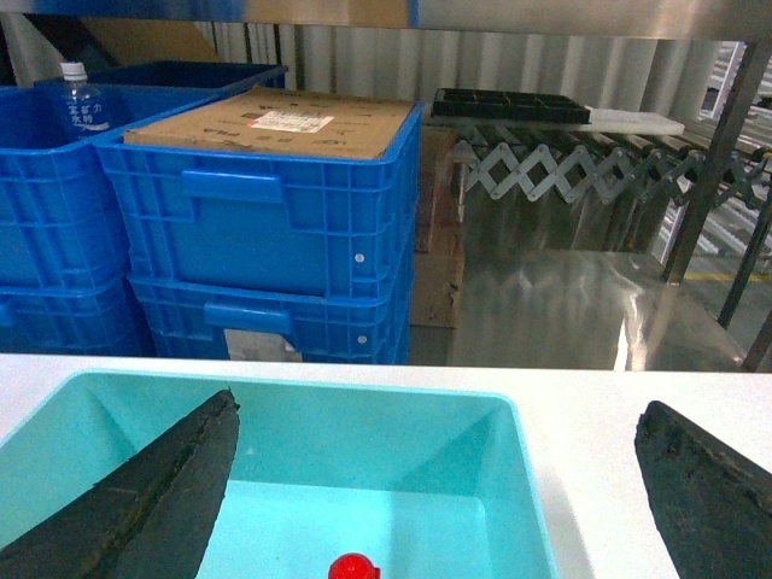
Can you tell me the distance from the gripper's fingers to the light turquoise plastic box? (in centimetres) 29.3 centimeters
